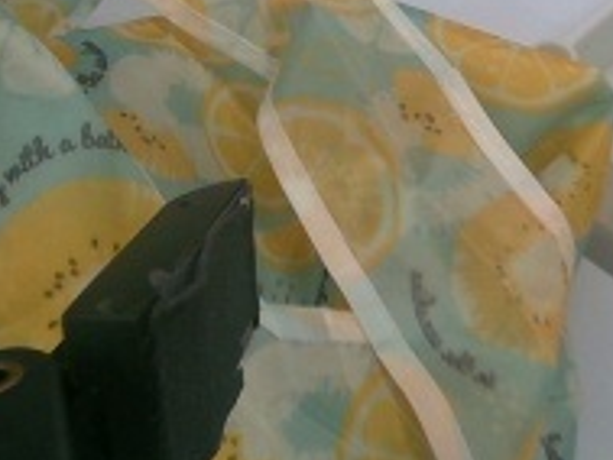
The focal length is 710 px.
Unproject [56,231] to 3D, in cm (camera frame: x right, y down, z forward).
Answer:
(-5.2, 0.0, 16.2)

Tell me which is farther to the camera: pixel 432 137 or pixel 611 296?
pixel 611 296

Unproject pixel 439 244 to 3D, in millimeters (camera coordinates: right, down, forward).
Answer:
(34, 4, 176)

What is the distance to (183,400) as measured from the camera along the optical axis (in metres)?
0.08

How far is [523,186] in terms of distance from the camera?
178 millimetres

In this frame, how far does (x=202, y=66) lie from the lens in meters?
0.21

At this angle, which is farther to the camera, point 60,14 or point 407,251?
point 60,14

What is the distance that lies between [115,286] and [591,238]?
0.19m

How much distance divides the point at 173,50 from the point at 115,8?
2.7 centimetres

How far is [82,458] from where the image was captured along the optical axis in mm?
71

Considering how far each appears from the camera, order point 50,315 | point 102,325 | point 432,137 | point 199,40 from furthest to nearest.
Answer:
point 199,40
point 432,137
point 50,315
point 102,325

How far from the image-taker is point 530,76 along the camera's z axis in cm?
19.3

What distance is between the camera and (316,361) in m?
0.17

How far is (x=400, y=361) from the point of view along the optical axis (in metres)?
0.16

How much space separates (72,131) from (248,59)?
0.06m

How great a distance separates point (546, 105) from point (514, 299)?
0.06m

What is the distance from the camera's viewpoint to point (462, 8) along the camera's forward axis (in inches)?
11.75

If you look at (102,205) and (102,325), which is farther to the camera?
(102,205)

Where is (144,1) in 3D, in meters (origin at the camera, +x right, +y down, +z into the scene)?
(-0.048, -0.069, 0.218)

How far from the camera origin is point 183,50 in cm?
21.5

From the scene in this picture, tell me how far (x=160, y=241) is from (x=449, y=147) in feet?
0.38

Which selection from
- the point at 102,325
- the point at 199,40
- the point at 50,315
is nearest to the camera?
the point at 102,325

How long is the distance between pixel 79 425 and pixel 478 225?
12.5cm
